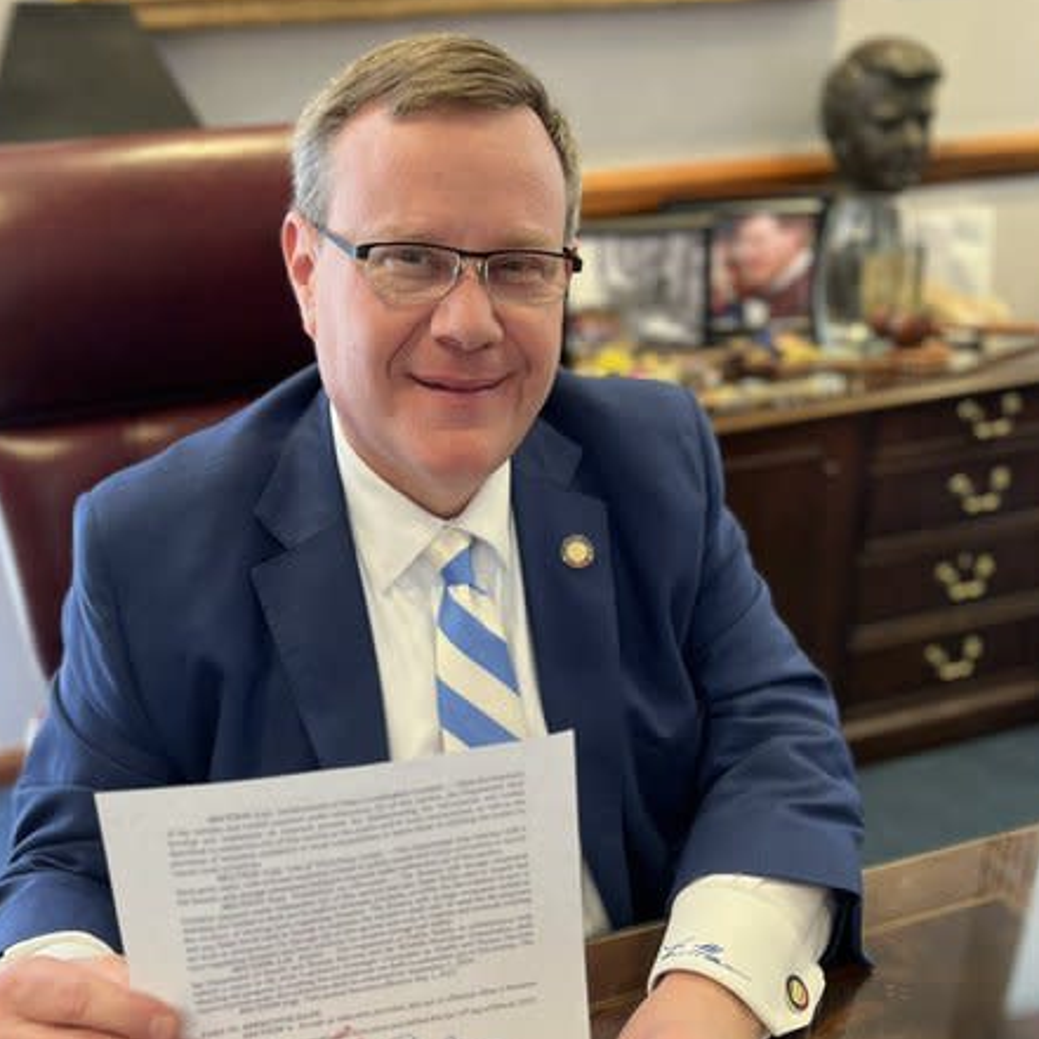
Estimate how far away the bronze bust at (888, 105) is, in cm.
225.0
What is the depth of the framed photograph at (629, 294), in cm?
225.8
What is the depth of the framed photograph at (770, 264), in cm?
233.2
